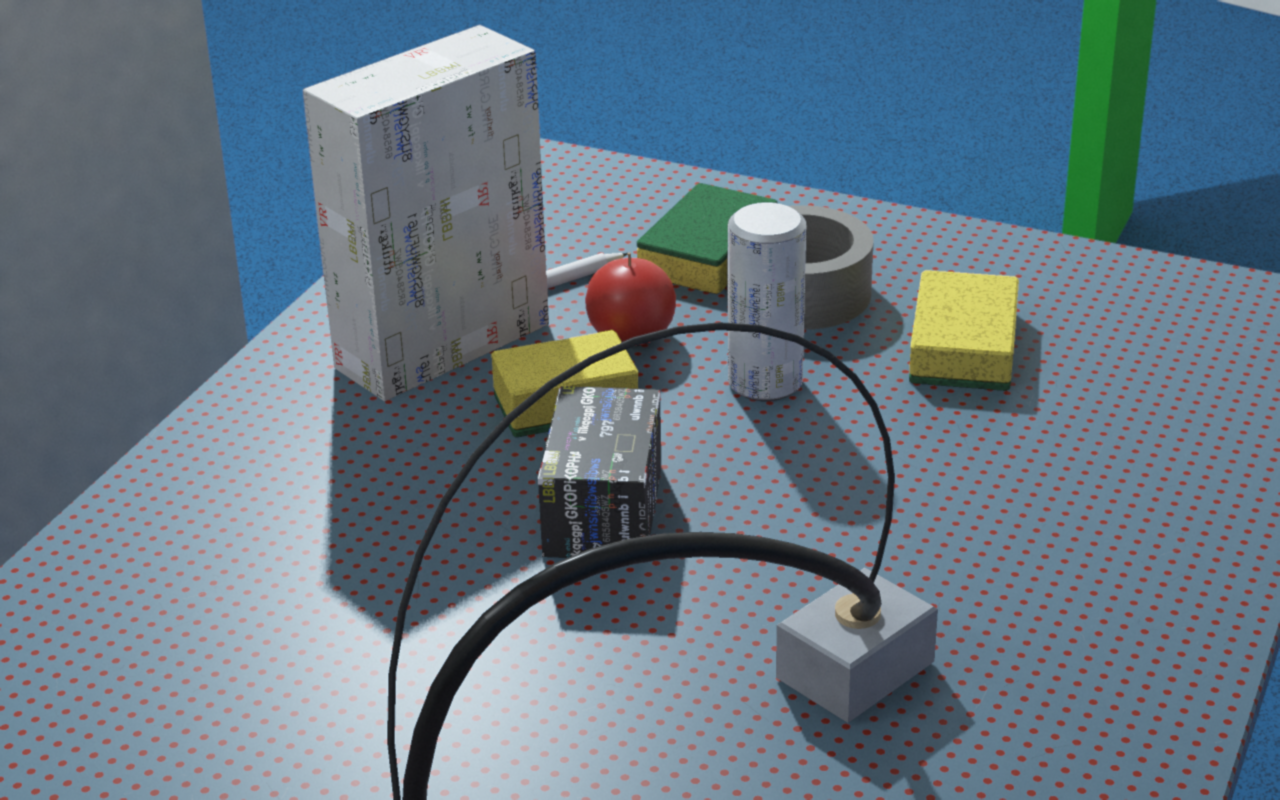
How far off is the sponge at (x=549, y=362) from whoever took this picture?
5.1 ft
Which of these is closer to the viewer: the spot at pixel (x=733, y=234) or the spot at pixel (x=412, y=770)?
the spot at pixel (x=412, y=770)
How far away does the can at (x=766, y=299) sit from the point where this was shot?
5.0 ft
Estimate the camera's range to the box at (x=429, y=208).
5.0 ft
camera to the spot at pixel (x=621, y=385) distance pls
5.0 ft
What's the depth to the spot at pixel (x=542, y=411)?
5.0 ft
